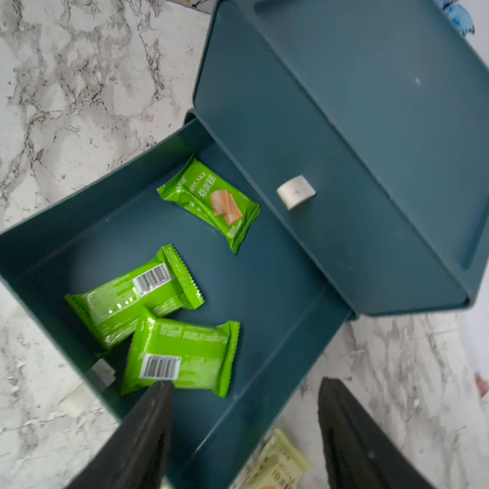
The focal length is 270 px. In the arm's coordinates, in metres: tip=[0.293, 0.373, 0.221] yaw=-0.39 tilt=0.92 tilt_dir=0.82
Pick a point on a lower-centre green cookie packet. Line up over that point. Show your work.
Lower-centre green cookie packet: at (180, 353)
Where the gripper would land: (172, 378)
Error right in the image ≈ 0.005 m
Error up in the image ≈ 0.015 m
Image right, in the arm's axes = (cos(yaw), sin(yaw)) = (cos(-0.39), sin(-0.39)) = (0.925, -0.380)
Image up, in the arm's axes = (-sin(yaw), cos(yaw)) = (0.380, 0.925)
Move = error right * image right + error up * image up = 0.005 * (0.925, -0.380) + 0.015 * (0.380, 0.925) = (0.010, 0.012) m
Goal = tip + move = (0.293, 0.373) + (0.010, 0.012) = (0.303, 0.385) m
Length of the move = sqrt(0.010^2 + 0.012^2) = 0.016 m
Lined up to begin with (within 0.02 m)? 0.016 < 0.02, so yes
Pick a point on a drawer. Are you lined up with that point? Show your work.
Drawer: at (108, 237)
Where the gripper would land: (172, 378)
Error right in the image ≈ -0.056 m
Error up in the image ≈ 0.095 m
Image right, in the arm's axes = (cos(yaw), sin(yaw)) = (cos(-0.39), sin(-0.39)) = (0.925, -0.380)
Image up, in the arm's axes = (-sin(yaw), cos(yaw)) = (0.380, 0.925)
Move = error right * image right + error up * image up = -0.056 * (0.925, -0.380) + 0.095 * (0.380, 0.925) = (-0.016, 0.109) m
Goal = tip + move = (0.293, 0.373) + (-0.016, 0.109) = (0.277, 0.482) m
Length of the move = sqrt((-0.016)^2 + 0.109^2) = 0.110 m
Lined up (within 0.02 m)? 0.110 >= 0.02, so no
